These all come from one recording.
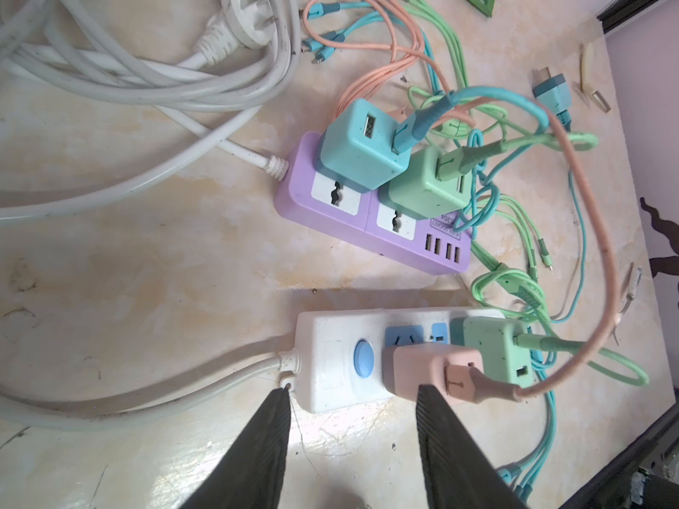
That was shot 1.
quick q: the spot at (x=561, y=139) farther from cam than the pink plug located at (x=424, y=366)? nope
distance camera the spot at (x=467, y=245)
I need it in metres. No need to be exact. 0.23 m.
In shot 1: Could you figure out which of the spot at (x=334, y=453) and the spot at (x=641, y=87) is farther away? The spot at (x=641, y=87) is further.
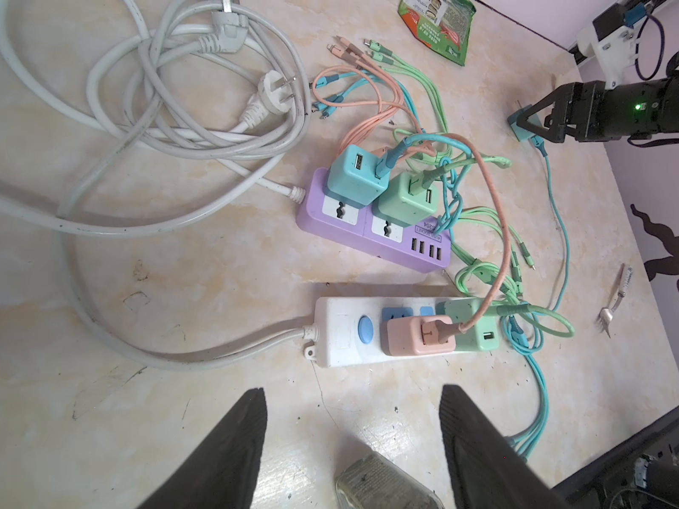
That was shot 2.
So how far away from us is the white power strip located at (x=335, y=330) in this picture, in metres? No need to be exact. Around 0.23 m.
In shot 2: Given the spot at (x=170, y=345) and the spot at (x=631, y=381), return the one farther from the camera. The spot at (x=631, y=381) is further away.
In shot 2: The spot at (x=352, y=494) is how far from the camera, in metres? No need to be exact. It's about 0.21 m away.
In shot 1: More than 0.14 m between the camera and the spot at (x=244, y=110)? yep
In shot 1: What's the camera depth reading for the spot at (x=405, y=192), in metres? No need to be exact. That's 0.17 m.
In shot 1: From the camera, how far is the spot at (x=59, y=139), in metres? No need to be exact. The camera is 0.15 m from the spot at (x=59, y=139).
